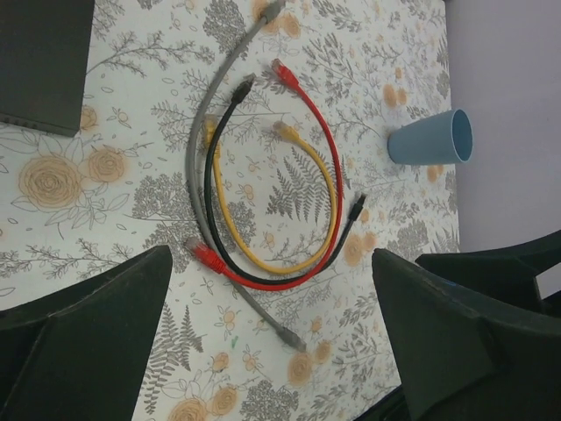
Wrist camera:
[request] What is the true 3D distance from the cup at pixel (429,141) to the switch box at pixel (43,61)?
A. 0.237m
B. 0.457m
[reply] B. 0.457m
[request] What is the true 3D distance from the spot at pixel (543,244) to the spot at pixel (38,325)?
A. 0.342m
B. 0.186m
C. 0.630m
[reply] A. 0.342m
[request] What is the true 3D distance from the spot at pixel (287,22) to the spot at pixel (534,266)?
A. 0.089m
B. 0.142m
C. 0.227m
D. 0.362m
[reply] D. 0.362m
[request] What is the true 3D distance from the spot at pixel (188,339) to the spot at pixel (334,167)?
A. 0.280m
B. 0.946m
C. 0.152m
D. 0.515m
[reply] A. 0.280m
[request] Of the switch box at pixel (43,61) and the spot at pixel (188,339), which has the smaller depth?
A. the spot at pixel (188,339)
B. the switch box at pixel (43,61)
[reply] B. the switch box at pixel (43,61)
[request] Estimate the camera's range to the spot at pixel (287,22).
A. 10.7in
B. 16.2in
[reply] B. 16.2in
